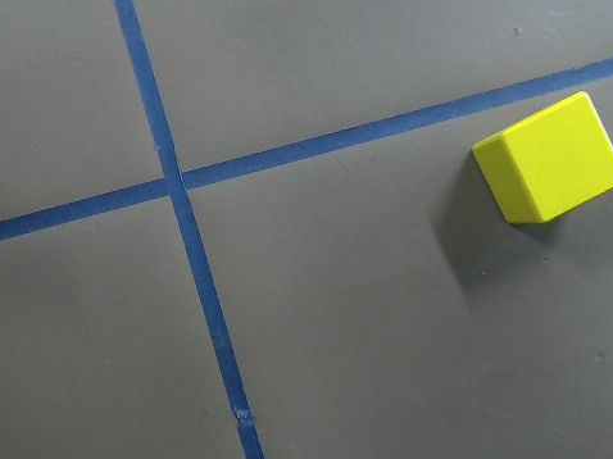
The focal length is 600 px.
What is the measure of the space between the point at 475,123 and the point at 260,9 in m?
0.134

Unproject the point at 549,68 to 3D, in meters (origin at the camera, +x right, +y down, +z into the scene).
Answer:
(0.137, -0.091, 0.332)

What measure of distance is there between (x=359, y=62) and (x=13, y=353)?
247 mm

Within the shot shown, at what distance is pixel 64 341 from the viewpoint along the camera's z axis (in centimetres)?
33.0

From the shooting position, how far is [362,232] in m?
0.332

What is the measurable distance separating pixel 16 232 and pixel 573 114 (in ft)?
0.967

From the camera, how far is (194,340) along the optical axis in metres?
0.331

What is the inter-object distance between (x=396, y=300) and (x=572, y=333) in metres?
0.104

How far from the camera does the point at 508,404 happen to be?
13.12 inches

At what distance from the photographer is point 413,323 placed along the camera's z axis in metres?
0.332

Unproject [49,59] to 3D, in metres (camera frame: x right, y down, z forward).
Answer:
(-0.137, -0.091, 0.330)

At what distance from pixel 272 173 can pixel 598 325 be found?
0.672ft

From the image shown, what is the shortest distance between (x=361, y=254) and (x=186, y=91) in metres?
0.130

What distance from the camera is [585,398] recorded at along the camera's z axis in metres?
0.333

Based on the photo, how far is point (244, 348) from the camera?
332 millimetres

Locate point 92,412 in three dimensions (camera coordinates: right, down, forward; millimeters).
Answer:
(-117, 100, 331)

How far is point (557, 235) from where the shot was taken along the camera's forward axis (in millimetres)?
333

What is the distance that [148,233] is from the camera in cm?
33.1
